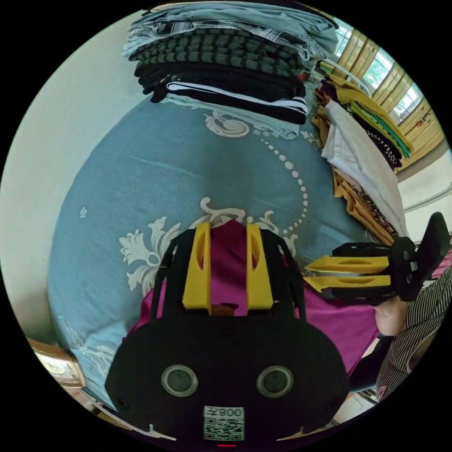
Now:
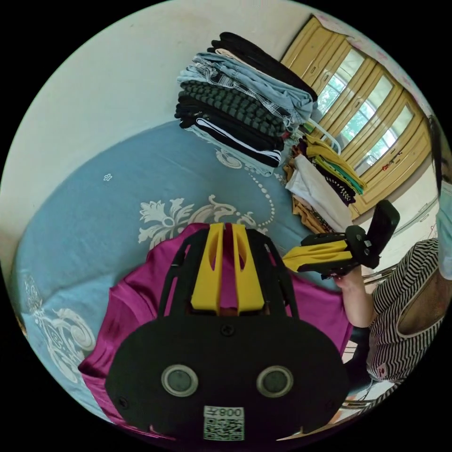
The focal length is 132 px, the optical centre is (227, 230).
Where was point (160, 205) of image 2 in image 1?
[139, 236]
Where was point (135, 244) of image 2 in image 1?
[129, 291]
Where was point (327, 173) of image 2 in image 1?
[369, 126]
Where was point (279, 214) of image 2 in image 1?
[315, 204]
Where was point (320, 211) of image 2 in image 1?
[372, 193]
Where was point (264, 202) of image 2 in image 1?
[291, 186]
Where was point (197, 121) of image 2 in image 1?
[169, 87]
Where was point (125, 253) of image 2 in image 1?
[123, 302]
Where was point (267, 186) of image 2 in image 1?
[293, 156]
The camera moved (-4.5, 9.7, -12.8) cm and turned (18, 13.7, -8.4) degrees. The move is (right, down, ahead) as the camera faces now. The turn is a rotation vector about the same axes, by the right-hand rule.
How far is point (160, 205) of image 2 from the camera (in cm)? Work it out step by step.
In image 1: (139, 236)
Lens distortion: too large to triangulate
Estimated depth ≈ 27.8 cm
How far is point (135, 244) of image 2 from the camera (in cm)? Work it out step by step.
In image 1: (129, 291)
Lens distortion: too large to triangulate
Estimated depth ≈ 22.4 cm
